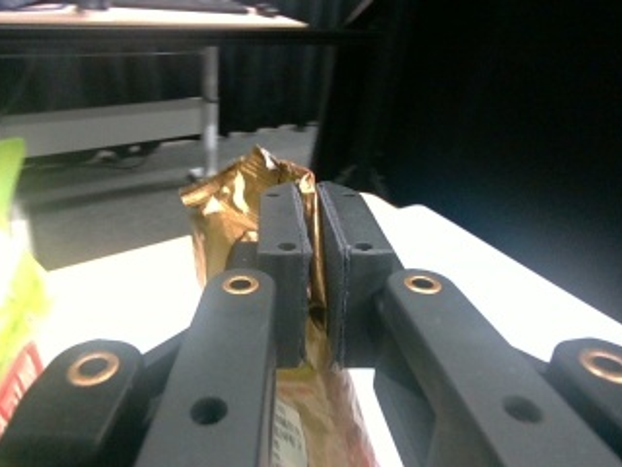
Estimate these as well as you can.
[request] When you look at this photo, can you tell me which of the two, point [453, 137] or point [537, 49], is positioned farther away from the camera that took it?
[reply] point [453, 137]
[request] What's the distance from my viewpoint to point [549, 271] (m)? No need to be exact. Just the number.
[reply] 1.0
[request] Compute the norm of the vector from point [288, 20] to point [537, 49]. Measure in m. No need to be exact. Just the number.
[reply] 0.7
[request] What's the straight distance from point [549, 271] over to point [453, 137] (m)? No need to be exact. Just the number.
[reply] 0.4
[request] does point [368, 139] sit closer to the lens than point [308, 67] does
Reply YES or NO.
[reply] YES
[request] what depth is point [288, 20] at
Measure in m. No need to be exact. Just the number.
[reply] 1.3
